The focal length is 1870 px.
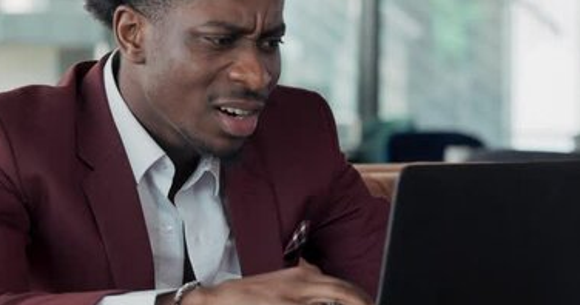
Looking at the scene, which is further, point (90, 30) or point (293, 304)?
point (90, 30)

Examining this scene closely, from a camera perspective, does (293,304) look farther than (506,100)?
No

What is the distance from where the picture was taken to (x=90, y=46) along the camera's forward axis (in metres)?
9.22

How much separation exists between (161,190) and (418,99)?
7880mm

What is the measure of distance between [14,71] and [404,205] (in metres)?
7.49

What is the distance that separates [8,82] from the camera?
356 inches

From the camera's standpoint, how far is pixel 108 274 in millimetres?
2329

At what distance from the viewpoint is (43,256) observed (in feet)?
7.74

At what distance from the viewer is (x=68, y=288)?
2.35m

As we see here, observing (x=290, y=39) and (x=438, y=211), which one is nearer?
(x=438, y=211)

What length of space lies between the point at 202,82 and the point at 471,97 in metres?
8.15

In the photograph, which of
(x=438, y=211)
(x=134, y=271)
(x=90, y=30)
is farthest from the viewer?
(x=90, y=30)

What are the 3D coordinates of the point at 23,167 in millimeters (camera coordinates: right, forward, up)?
(-328, 2310, -18)

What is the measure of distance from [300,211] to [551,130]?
8.19 meters

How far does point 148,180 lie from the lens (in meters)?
2.43

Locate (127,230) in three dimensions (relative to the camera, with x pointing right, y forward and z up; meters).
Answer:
(-0.20, 2.34, -0.10)

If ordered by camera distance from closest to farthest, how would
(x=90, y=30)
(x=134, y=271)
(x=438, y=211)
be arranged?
(x=438, y=211)
(x=134, y=271)
(x=90, y=30)

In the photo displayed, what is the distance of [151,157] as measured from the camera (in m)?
2.39

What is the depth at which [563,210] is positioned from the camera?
1.89 metres

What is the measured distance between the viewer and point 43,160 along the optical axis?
2323 mm

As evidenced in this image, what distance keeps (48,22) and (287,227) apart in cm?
669

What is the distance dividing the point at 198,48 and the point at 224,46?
0.03 metres

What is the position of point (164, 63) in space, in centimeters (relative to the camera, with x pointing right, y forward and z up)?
(-16, 234, 11)
